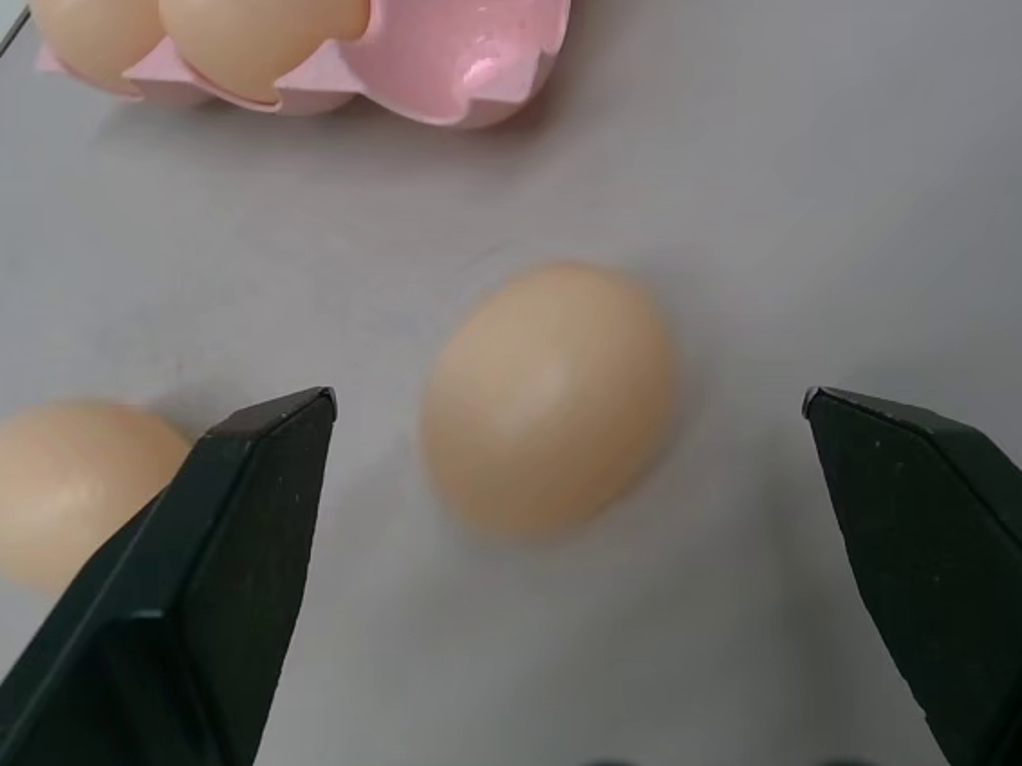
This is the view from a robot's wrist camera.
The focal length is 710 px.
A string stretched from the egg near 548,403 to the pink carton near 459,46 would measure 9.9 cm.
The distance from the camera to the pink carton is 16.1 cm.
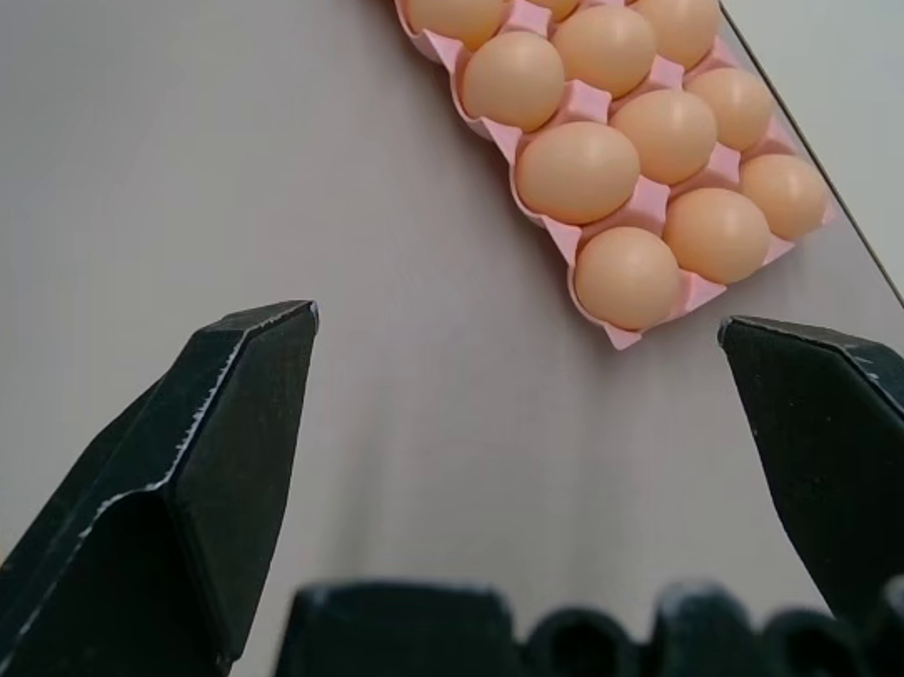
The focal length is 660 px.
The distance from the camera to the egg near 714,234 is 25.5 cm.
